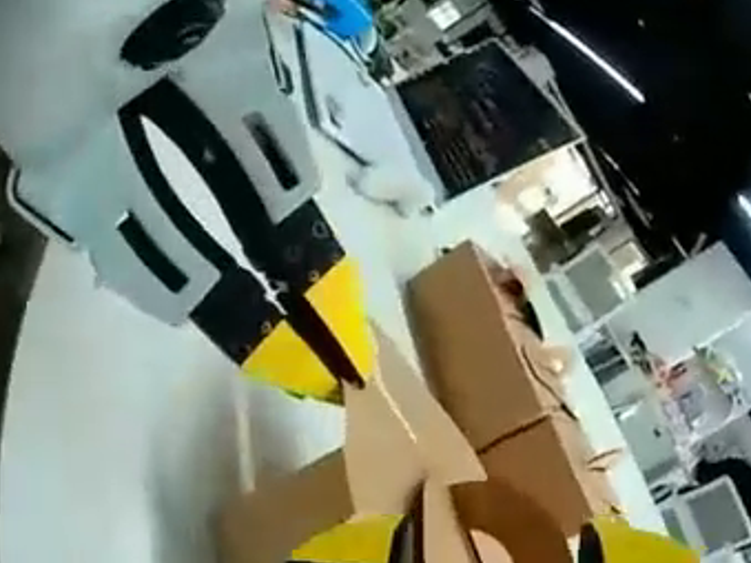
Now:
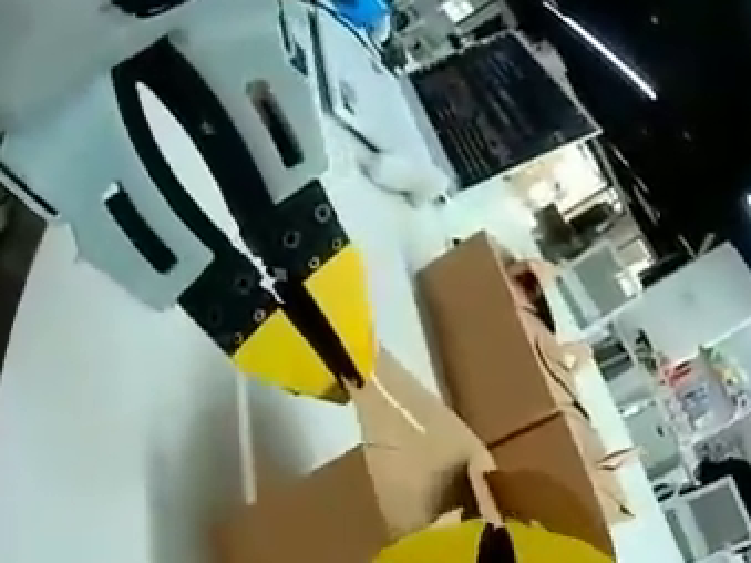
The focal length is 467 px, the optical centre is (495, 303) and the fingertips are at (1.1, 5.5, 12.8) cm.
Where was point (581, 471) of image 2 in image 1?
[568, 472]
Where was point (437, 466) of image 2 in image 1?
[425, 467]
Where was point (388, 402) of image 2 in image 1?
[387, 403]
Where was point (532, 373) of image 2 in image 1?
[519, 378]
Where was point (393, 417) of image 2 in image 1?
[388, 419]
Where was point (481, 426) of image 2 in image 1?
[472, 430]
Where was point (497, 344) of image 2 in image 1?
[484, 350]
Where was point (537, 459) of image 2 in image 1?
[524, 462]
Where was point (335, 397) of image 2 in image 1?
[336, 399]
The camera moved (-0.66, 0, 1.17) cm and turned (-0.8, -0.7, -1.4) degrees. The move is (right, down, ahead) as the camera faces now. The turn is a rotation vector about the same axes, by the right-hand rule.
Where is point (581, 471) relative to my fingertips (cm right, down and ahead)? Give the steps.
Same point in image 1: (568, 472)
Lens distortion: too large to triangulate
Depth by eye ≈ 32.7 cm
Right of the camera ≈ 6.4 cm
Down from the camera ≈ 12.4 cm
From the fingertips = (right, down, depth) − fingertips = (6.4, 12.4, 32.7) − (1.1, 5.5, 12.8) = (5.3, 6.9, 19.9) cm
Between the fingers? no
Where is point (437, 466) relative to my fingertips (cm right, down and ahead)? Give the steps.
Same point in image 1: (425, 467)
Lens distortion: too large to triangulate
Depth by eye ≈ 15.8 cm
Right of the camera ≈ -2.0 cm
Down from the camera ≈ 5.8 cm
From the fingertips = (right, down, depth) − fingertips = (-2.0, 5.8, 15.8) − (1.1, 5.5, 12.8) = (-3.1, 0.3, 3.0) cm
Between the fingers? no
